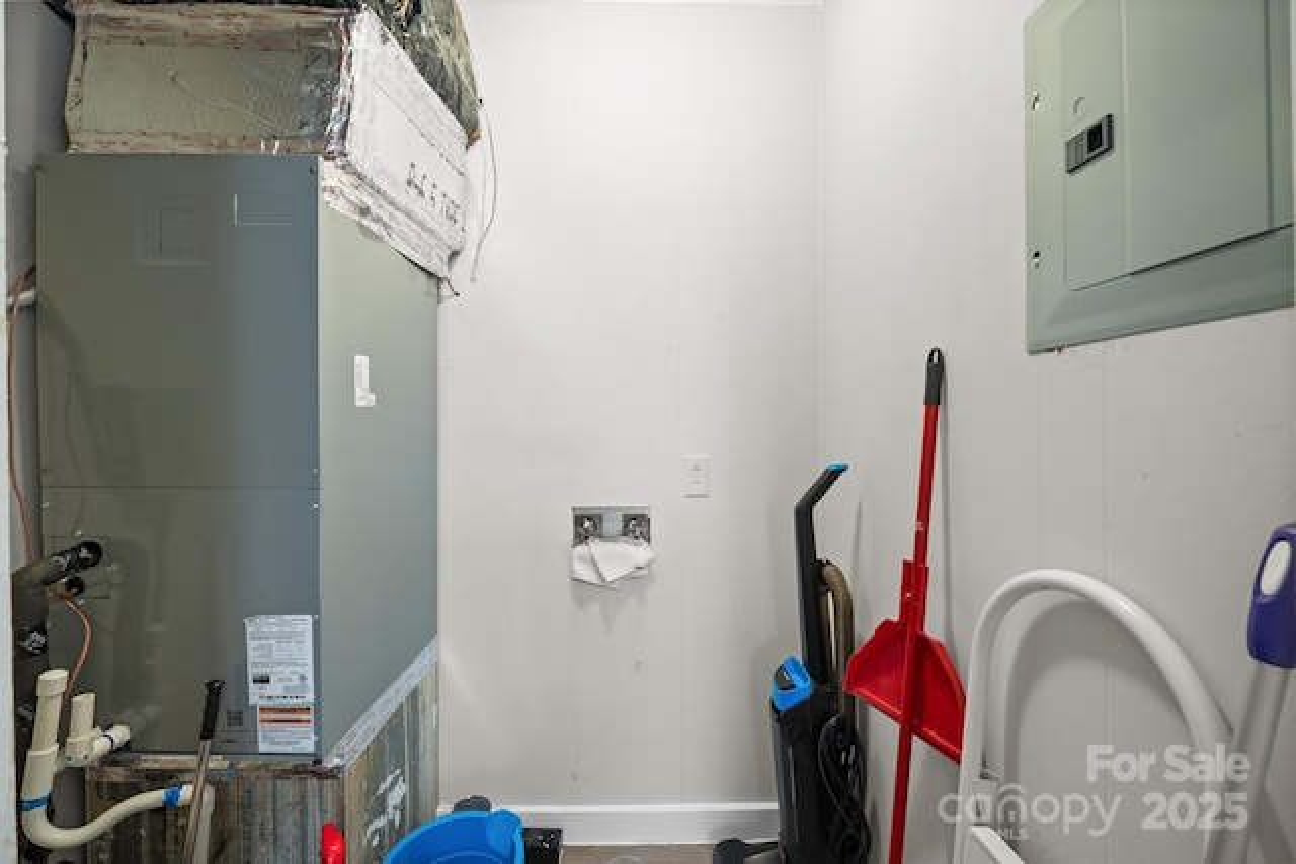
> I need the width of the warning sticker on furnace at (x=280, y=660).
11.7cm
> Planning a pinch grasp on the broom handle at (x=928, y=454): how wide is it?
2.2cm
> how far between the curved white pipe at (x=49, y=765) and the broom handle at (x=928, y=454)
154.9cm
> wondering how long the metal furnace cabinet is
105.7cm
